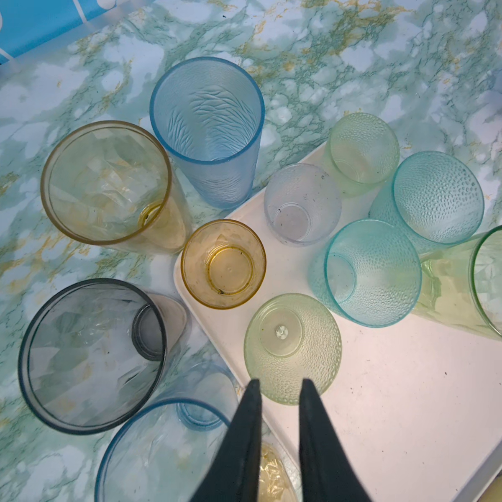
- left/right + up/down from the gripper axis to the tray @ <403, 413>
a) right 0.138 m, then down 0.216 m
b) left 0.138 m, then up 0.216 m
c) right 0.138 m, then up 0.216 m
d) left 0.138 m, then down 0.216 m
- a
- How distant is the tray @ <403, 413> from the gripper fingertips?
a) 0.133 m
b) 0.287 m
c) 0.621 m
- b
